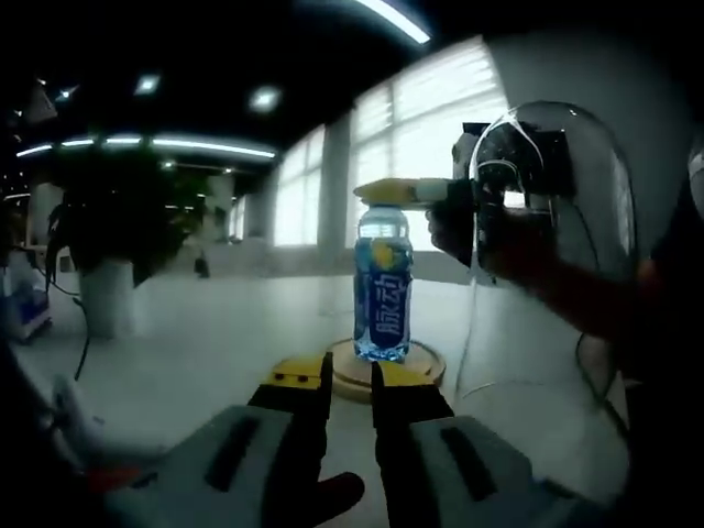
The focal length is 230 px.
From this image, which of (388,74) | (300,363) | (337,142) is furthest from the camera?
(337,142)

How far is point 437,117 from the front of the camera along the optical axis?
1.646 metres

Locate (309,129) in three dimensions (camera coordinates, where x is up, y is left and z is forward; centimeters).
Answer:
(203.2, 76.6, 333.6)

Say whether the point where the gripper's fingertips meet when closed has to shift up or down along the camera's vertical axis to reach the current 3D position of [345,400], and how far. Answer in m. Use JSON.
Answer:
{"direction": "down", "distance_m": 0.098}

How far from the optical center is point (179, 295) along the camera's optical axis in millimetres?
559

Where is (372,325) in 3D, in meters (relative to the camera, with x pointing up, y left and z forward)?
(-0.079, -0.017, 0.252)

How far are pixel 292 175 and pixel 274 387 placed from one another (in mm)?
3980

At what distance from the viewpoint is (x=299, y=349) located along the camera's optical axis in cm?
32.8

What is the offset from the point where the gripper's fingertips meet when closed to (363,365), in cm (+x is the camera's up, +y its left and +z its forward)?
(-8.3, -1.1, 13.4)

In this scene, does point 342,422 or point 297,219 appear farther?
point 297,219

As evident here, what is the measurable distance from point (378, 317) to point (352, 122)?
9.252ft

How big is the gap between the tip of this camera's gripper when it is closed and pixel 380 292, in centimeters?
12.8

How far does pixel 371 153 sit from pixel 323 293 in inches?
74.18

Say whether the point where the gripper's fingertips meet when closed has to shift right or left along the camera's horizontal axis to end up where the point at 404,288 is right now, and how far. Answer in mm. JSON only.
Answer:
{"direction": "right", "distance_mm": 55}

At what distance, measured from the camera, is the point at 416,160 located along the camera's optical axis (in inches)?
71.60

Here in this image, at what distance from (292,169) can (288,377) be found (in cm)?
402.8

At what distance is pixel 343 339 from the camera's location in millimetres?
382

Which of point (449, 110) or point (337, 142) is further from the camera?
point (337, 142)

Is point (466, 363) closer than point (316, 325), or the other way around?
point (466, 363)

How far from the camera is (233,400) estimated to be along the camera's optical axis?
6.90 inches

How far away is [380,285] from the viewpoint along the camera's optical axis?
9.78 inches

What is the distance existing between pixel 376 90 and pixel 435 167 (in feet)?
4.561

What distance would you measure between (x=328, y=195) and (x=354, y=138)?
2.521 ft

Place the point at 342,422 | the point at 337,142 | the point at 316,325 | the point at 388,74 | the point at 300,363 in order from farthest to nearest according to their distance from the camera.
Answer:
the point at 337,142 > the point at 388,74 > the point at 316,325 > the point at 342,422 > the point at 300,363

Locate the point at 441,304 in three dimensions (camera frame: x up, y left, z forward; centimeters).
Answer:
(-14.7, -25.2, 65.1)

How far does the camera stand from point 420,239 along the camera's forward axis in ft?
5.791

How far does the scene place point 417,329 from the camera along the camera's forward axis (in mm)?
435
